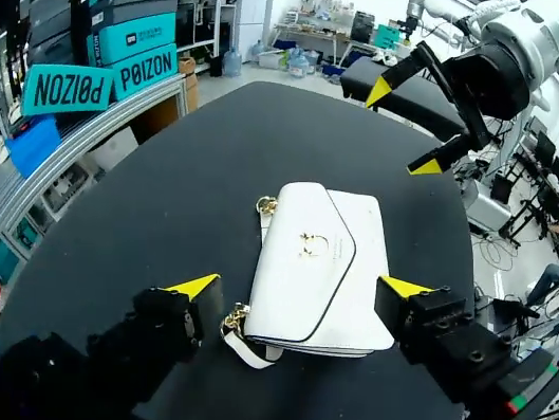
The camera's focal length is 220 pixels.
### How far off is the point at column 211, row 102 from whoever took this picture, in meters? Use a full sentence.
Relative to the camera, the point at column 211, row 102 sits at a depth of 0.580 m.

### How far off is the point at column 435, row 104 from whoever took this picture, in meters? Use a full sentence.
Relative to the camera, the point at column 435, row 104 sits at a depth of 0.912 m.

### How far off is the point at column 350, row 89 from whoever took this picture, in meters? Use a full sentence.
Relative to the camera, the point at column 350, row 89 sits at a depth of 0.954 m.

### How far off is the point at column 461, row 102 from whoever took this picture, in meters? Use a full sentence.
Relative to the camera, the point at column 461, row 102 sits at a depth of 0.157 m.

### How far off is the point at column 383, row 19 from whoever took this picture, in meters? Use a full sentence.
Relative to the camera, the point at column 383, row 19 sits at a depth of 2.791 m.

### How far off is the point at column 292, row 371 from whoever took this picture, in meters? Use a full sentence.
Relative to the camera, the point at column 292, row 371 sits at a depth of 0.190 m.

